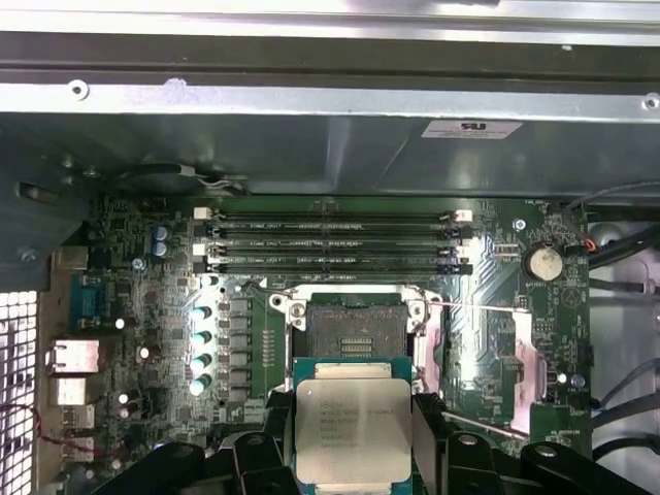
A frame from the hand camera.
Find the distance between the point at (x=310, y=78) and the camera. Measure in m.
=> 0.097 metres.
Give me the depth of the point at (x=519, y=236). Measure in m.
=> 0.250 metres.
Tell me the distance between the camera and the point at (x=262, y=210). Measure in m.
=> 0.245 metres.
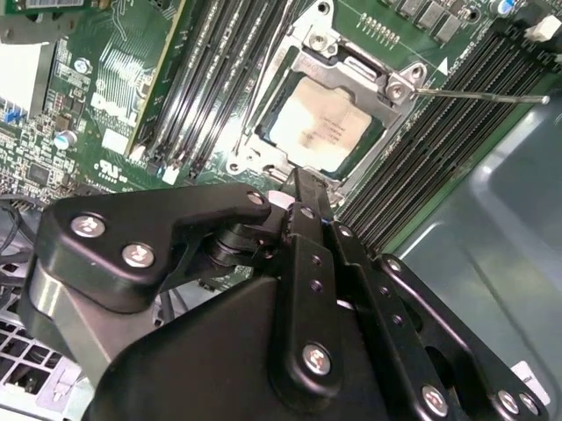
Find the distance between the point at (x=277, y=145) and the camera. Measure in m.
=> 0.191 metres.
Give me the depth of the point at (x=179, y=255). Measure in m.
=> 0.095 metres.
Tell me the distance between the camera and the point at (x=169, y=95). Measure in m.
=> 0.180 metres.
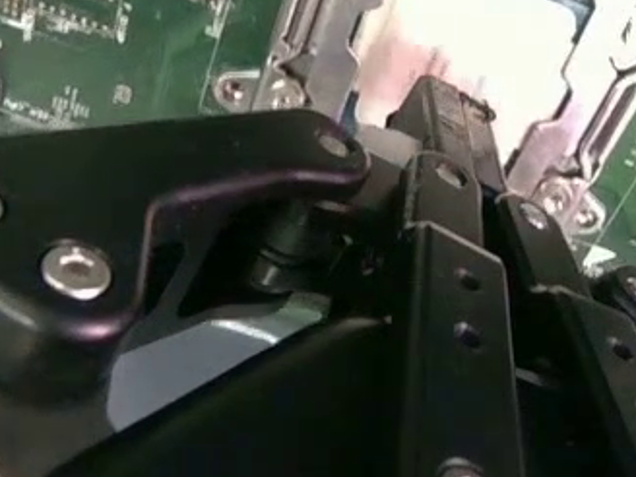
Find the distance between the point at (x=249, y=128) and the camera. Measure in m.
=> 0.105 metres.
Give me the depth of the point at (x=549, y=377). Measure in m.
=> 0.095 metres.
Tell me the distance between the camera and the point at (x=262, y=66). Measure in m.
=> 0.182 metres.
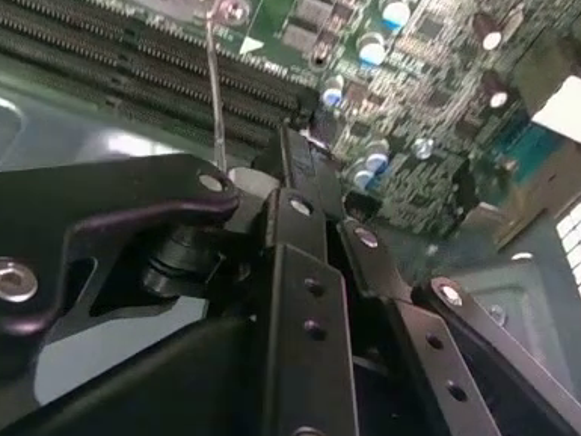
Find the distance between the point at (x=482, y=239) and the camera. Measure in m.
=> 0.229 metres.
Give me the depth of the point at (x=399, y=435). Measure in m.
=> 0.083 metres.
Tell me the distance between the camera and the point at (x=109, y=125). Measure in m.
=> 0.225 metres.
